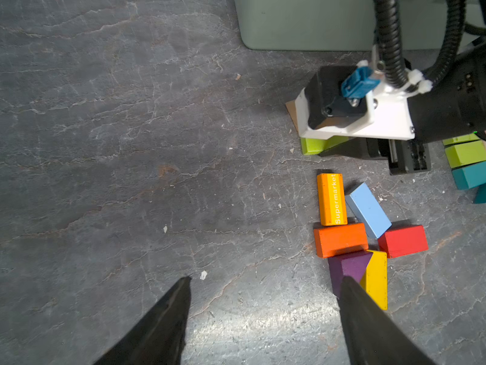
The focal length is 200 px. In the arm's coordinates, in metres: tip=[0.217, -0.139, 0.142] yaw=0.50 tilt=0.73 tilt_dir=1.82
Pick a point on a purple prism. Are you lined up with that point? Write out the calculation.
Purple prism: pixel (349, 264)
Spot straight below the gripper: (237, 256)
Offset right in the picture ≈ 0.117 m
Offset up in the picture ≈ -0.007 m
Picture right, in the arm's axes = (cos(yaw), sin(yaw)) = (cos(0.50), sin(0.50)) = (0.878, 0.479)
Picture up, in the arm's axes = (-sin(yaw), cos(yaw)) = (-0.479, 0.878)
Move = offset right × picture right + offset up × picture up = 0.117 × (0.878, 0.479) + (-0.007) × (-0.479, 0.878) = (0.106, 0.050) m
Target = tip + move = (0.217, -0.139) + (0.106, 0.050) = (0.323, -0.089) m
Distance to move = √(0.106² + 0.050²) = 0.117 m
Lined up (within 0.02 m)? 0.117 ≥ 0.02, so no
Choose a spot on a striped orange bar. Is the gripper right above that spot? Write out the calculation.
Striped orange bar: pixel (331, 194)
Spot straight below the gripper: (237, 256)
Offset right in the picture ≈ 0.107 m
Offset up in the picture ≈ 0.065 m
Picture right, in the arm's axes = (cos(yaw), sin(yaw)) = (cos(0.50), sin(0.50)) = (0.878, 0.479)
Picture up, in the arm's axes = (-sin(yaw), cos(yaw)) = (-0.479, 0.878)
Move = offset right × picture right + offset up × picture up = 0.107 × (0.878, 0.479) + 0.065 × (-0.479, 0.878) = (0.063, 0.108) m
Target = tip + move = (0.217, -0.139) + (0.063, 0.108) = (0.280, -0.031) m
Distance to move = √(0.063² + 0.108²) = 0.125 m
Lined up (within 0.02 m)? 0.125 ≥ 0.02, so no
